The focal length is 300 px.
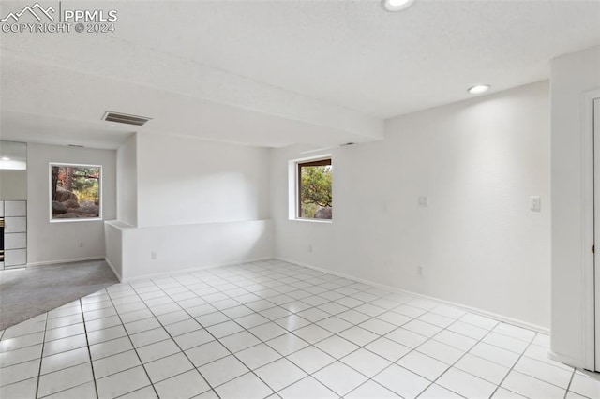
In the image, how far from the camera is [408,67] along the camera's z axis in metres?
2.60

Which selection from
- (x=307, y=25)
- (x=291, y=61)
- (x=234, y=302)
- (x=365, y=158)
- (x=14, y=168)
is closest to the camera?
(x=307, y=25)

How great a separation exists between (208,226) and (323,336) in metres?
3.39

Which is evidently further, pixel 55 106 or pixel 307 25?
pixel 55 106

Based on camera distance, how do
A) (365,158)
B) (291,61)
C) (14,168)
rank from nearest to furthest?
(291,61)
(365,158)
(14,168)

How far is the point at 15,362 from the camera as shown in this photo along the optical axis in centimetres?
233

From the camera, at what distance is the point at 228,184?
19.3 feet

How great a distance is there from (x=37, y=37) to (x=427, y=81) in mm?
3090

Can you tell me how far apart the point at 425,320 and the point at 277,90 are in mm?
2872

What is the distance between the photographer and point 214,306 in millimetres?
3549

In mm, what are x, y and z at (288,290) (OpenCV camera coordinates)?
(-165, 1284, 4148)

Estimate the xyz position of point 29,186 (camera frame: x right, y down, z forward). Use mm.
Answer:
(-5177, -242, 5652)

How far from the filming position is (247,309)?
3451mm

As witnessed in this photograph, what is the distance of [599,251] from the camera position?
2.25 meters

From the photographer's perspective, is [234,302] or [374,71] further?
[234,302]

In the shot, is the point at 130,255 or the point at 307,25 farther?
the point at 130,255

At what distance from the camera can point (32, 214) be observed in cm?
573

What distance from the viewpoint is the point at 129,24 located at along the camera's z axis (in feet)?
6.41

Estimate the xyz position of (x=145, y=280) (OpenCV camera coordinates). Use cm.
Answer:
(-243, 128, 465)

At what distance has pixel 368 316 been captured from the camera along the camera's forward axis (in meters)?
3.25

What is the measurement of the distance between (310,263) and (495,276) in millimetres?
3004

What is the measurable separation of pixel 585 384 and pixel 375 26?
9.49 ft

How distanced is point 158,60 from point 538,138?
3.51 m
